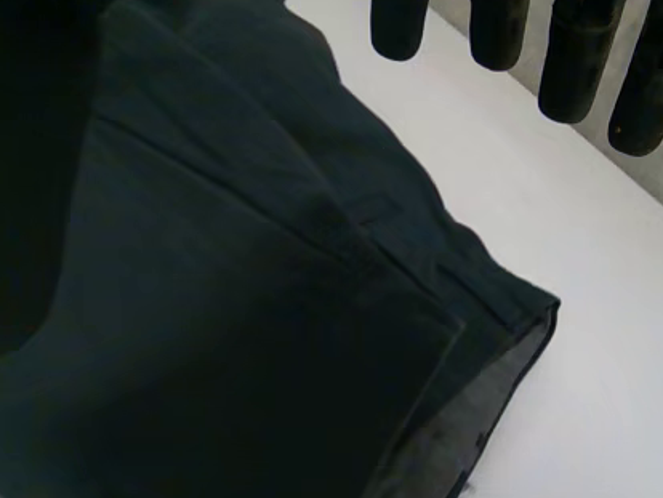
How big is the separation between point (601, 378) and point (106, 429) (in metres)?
0.266

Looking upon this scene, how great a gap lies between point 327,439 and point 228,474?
4.1 centimetres

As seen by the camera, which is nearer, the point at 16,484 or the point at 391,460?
the point at 16,484

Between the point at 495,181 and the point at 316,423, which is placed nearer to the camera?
the point at 316,423

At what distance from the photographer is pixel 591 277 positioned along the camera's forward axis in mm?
437

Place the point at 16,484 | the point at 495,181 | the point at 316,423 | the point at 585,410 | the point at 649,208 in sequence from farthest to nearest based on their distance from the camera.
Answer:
the point at 649,208 > the point at 495,181 > the point at 585,410 > the point at 316,423 > the point at 16,484

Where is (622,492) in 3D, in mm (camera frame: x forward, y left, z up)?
(283, -138, -116)

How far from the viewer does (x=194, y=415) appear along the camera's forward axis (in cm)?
21.6

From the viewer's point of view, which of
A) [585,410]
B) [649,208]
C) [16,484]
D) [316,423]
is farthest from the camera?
[649,208]

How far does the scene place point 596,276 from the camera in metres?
0.444

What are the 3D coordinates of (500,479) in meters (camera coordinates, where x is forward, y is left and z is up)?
(0.257, -0.071, -0.097)

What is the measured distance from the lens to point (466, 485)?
0.247 m

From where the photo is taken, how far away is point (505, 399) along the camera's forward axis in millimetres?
293

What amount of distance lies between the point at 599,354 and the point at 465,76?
38.6cm

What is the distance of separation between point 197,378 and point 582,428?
0.640 feet

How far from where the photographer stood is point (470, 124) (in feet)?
1.847

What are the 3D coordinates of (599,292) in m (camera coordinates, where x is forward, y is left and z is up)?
(0.427, -0.187, -0.030)

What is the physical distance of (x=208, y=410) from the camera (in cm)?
22.0

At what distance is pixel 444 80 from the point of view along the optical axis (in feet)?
2.030

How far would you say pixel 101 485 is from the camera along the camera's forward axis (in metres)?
0.190

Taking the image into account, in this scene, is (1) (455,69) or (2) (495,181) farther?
(1) (455,69)

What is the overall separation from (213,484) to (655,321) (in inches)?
13.98

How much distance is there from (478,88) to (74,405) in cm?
54.7
